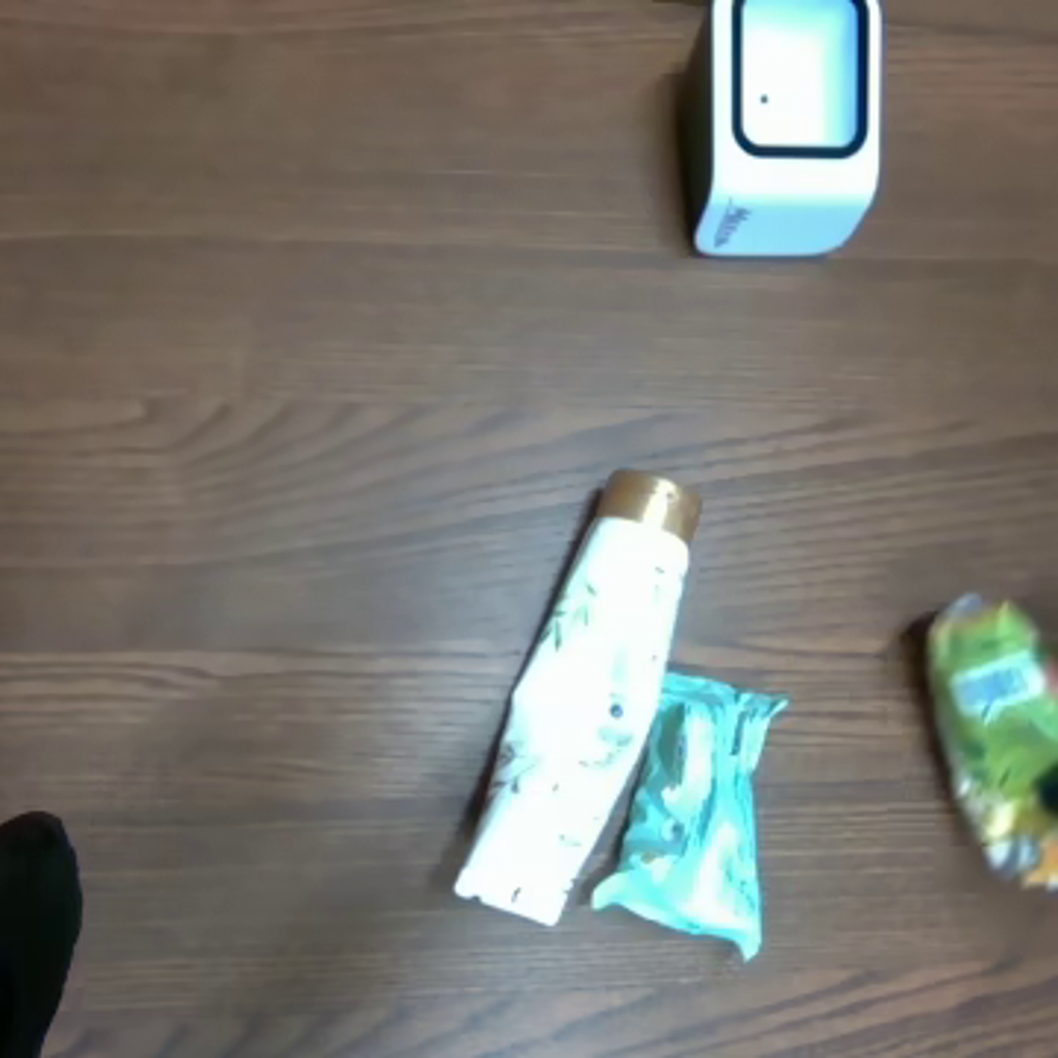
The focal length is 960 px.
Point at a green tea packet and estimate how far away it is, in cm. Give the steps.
Position in the image: (686, 883)
Endpoints: (675, 927), (753, 692)
Size in the image = √((753 − 675)² + (927 − 692)²) = 248 px
Actual size ≈ 11.4 cm
Distance = focal length × actual size / size in the image = 960 × 11.4 / 248 = 44.1 cm
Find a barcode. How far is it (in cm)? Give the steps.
Position in the image: (1000, 686)
Endpoints: (959, 702), (1041, 671)
Size in the image = √((1041 − 959)² + (702 − 671)²) = 88 px
Actual size ≈ 4.0 cm
Distance = focal length × actual size / size in the image = 960 × 4.0 / 88 = 43.6 cm
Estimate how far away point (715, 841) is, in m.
0.429
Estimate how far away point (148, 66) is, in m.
0.501
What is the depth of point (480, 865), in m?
0.409
